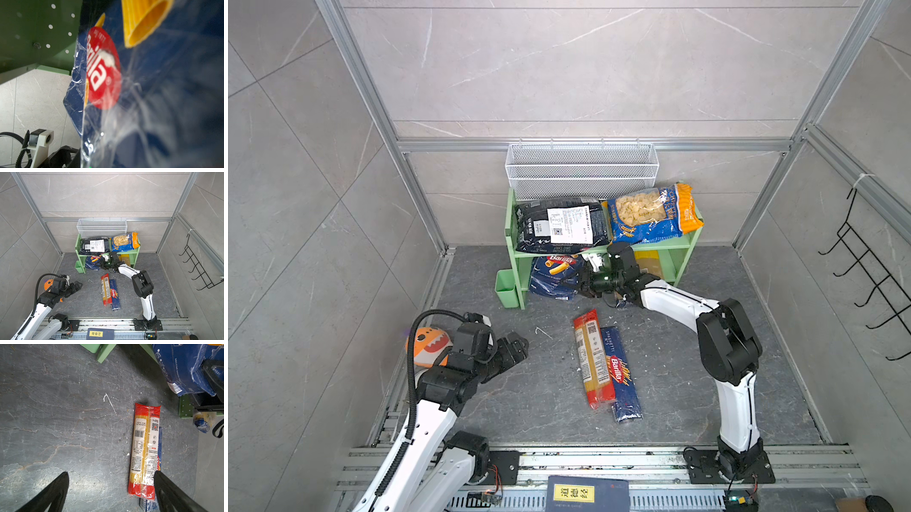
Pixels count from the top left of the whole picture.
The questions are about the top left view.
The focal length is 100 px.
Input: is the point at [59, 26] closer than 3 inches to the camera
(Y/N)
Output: N
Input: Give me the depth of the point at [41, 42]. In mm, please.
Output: 165
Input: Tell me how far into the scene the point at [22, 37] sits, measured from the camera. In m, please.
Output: 0.15
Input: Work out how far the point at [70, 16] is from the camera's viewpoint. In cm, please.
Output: 17
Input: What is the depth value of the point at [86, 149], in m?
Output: 0.06
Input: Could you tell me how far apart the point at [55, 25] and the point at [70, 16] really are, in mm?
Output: 30
